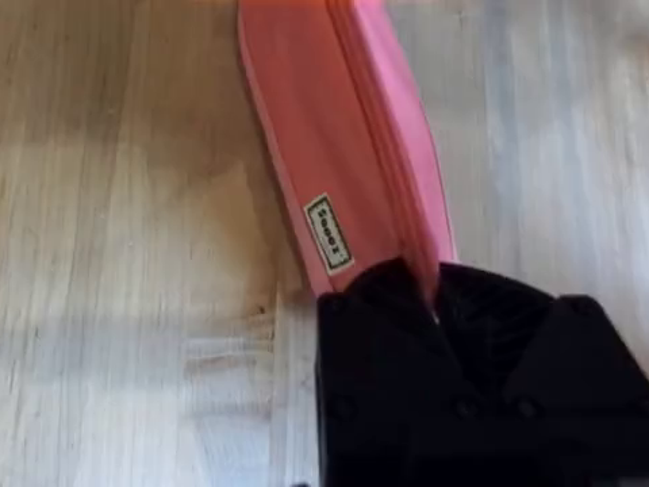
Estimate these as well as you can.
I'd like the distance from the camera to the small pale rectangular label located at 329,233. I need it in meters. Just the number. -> 0.225
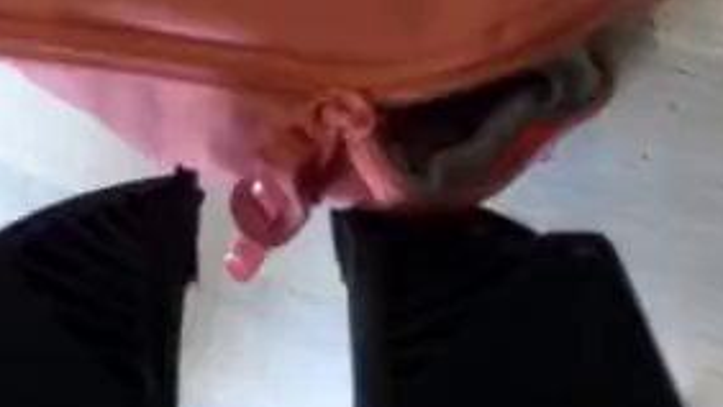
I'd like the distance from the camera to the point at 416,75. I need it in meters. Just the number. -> 0.206
